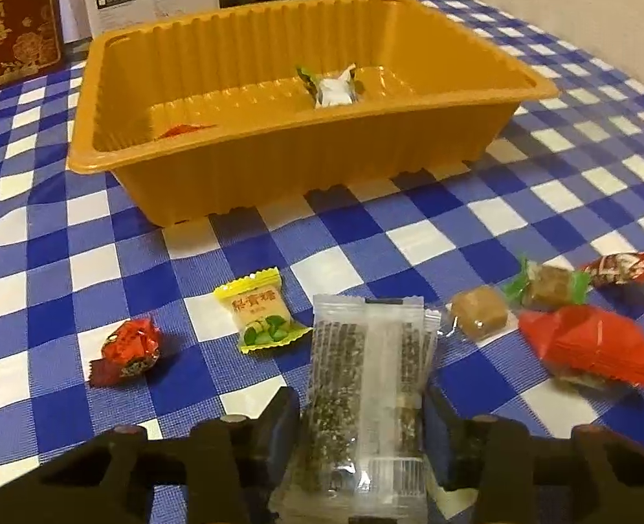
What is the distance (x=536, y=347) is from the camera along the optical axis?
0.199 m

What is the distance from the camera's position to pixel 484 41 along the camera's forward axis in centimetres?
30.7

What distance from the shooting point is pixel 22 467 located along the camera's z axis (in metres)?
0.156

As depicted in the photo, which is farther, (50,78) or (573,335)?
(50,78)

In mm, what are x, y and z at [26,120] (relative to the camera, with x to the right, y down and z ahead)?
(-263, -125, 356)

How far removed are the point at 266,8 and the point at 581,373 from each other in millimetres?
348

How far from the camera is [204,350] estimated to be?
0.205 m

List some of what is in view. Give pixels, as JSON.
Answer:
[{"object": "clear-wrapped sesame bar", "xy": [368, 388]}]

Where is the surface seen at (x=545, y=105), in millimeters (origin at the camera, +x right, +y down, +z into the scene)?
(197, -142, 383)

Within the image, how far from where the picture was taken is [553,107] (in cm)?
38.1

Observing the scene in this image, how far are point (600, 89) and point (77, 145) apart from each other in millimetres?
482

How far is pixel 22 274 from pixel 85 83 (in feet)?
0.399

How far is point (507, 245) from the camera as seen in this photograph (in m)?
0.252

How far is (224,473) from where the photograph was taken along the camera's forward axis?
78 millimetres

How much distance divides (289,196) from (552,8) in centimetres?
51.0

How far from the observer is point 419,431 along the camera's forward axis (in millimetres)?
138

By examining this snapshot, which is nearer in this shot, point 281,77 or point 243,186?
point 243,186

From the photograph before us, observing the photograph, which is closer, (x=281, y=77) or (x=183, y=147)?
(x=183, y=147)
